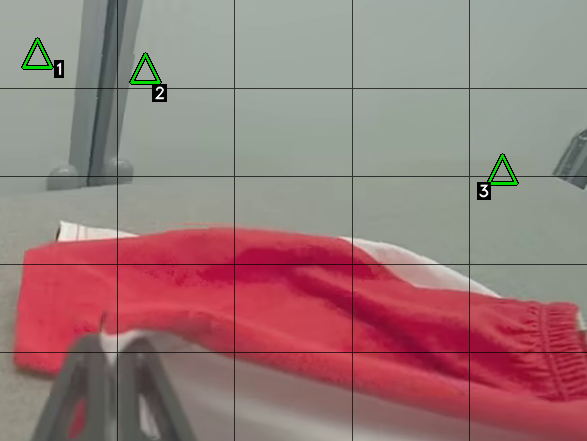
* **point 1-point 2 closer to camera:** point 1
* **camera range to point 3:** 71.8 cm
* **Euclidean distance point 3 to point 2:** 39.4 cm
